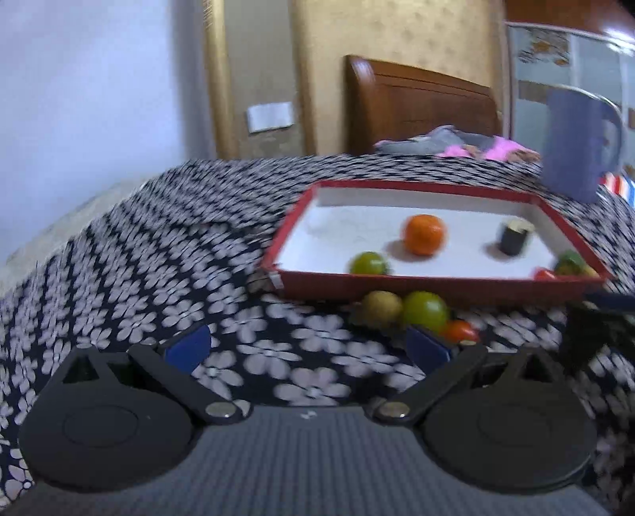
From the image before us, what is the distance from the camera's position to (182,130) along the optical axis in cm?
89.2

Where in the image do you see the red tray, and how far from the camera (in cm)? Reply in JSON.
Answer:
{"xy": [437, 284], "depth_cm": 19.4}

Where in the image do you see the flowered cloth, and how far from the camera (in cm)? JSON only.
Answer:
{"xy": [159, 286], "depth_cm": 26.2}

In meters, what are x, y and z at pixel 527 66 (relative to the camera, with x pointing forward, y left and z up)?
(2.140, -2.492, 2.110)

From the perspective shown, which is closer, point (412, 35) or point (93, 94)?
point (93, 94)

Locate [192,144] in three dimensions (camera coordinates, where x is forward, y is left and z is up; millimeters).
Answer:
(934, 405, 379)

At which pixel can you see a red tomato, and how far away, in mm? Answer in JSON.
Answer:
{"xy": [460, 332], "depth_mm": 162}

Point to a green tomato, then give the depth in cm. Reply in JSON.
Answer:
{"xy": [426, 312], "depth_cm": 17.6}

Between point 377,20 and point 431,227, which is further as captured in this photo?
point 377,20

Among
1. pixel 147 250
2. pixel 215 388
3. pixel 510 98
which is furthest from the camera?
pixel 510 98

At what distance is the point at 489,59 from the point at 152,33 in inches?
104.97

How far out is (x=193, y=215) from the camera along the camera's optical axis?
417mm

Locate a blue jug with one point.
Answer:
(576,143)

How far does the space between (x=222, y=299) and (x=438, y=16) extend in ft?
7.114

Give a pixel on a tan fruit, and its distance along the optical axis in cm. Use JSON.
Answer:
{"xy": [380, 306], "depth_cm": 19.1}

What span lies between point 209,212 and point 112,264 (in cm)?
16.8

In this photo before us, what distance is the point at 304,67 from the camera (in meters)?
0.963

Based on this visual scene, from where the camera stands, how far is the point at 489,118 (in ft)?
6.255

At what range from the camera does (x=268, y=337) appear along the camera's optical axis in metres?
0.198

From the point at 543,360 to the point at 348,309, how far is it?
16.2 cm

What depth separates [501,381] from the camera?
6.2cm

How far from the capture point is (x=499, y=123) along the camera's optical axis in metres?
2.056

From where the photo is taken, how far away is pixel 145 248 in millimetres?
333
